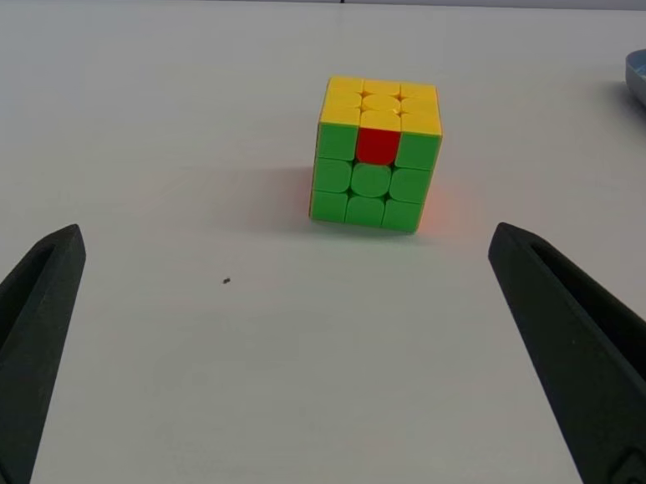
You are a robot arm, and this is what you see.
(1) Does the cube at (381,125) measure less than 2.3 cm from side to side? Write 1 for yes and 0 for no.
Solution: 0
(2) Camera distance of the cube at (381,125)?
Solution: Maybe 24.5 cm.
